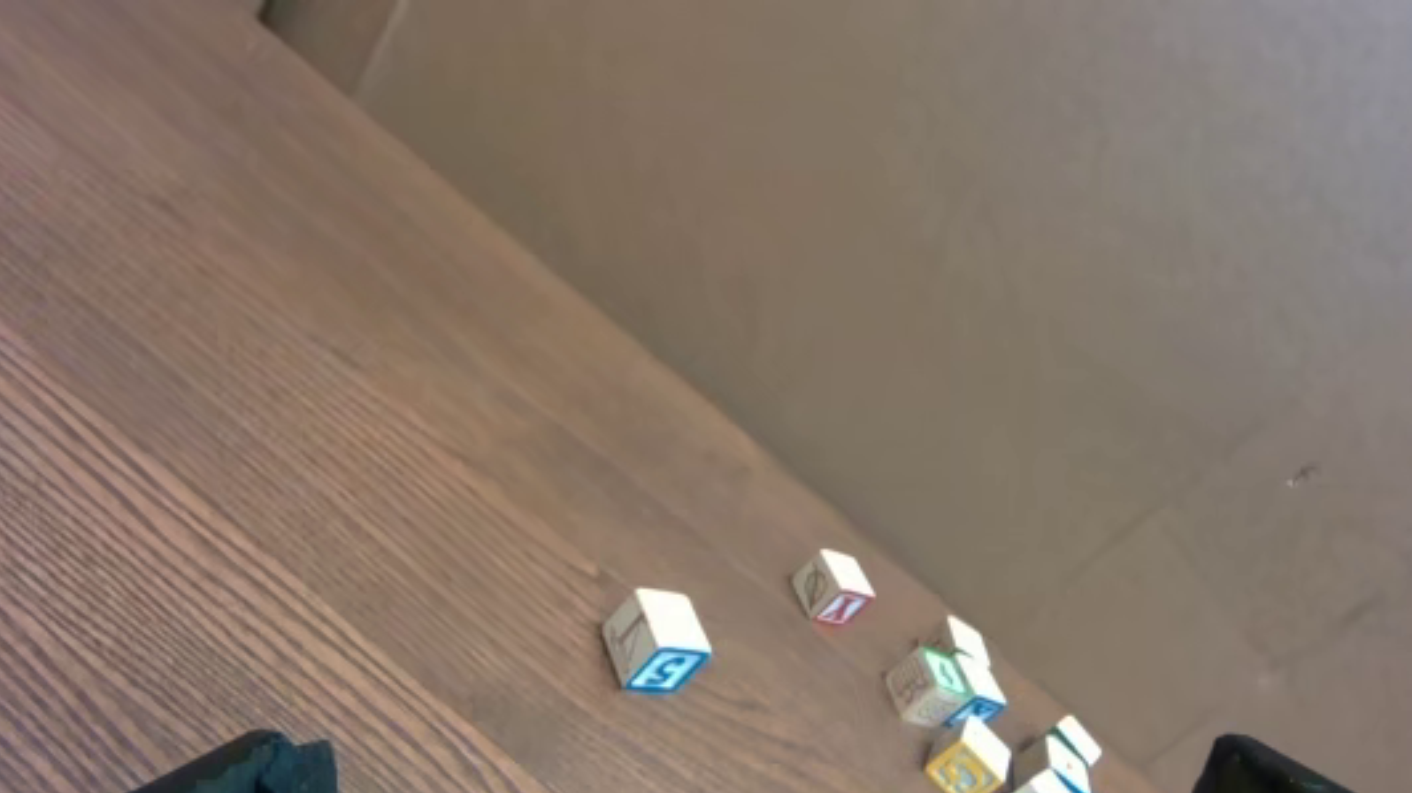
<question>Splitting the picture with one vertical line so the cream cube seen at (654, 632) and the smooth butterfly cube seen at (972, 754) land on different sides, which side gets the cream cube seen at (654, 632): right or left?
A. right
B. left</question>
<answer>B</answer>
<question>If the cream cube seen at (654, 632) and the smooth butterfly cube seen at (972, 754) were both pushed leftward across the camera's view, which of the cream cube seen at (654, 632) or the smooth butterfly cube seen at (972, 754) would be in the lead?
A. the smooth butterfly cube
B. the cream cube</question>
<answer>B</answer>
<question>Treated as a south-up map, would the cream cube seen at (654, 632) lie to the north of the smooth butterfly cube seen at (972, 754)?
A. yes
B. no</question>
<answer>B</answer>
